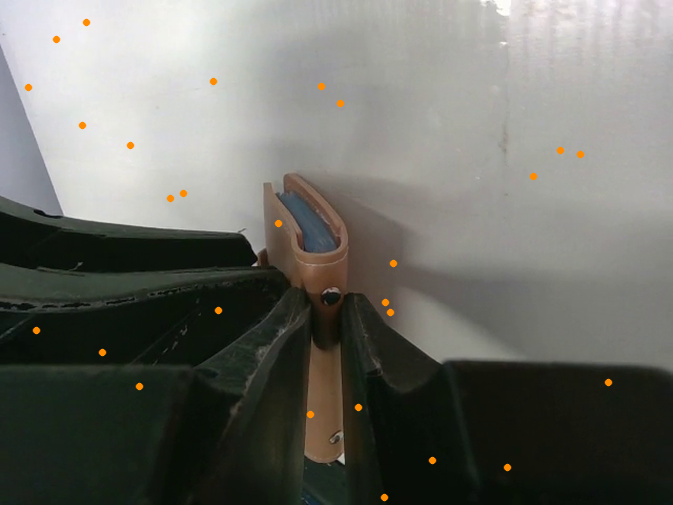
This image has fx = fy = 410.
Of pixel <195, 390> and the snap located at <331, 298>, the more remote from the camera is the snap located at <331, 298>.
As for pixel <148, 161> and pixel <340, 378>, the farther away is pixel <148, 161>.
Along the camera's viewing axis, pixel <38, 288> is 10.6 cm out.
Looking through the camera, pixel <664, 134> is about 9.2 cm away.
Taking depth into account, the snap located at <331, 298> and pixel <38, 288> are 8.1 cm apart.
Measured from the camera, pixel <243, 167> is 20.5 cm away.
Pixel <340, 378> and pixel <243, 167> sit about 11.4 cm from each other.
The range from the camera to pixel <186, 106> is 22.2 cm.
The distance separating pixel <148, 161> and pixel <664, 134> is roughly 27.9 cm.
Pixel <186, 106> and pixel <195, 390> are 22.0 cm apart.
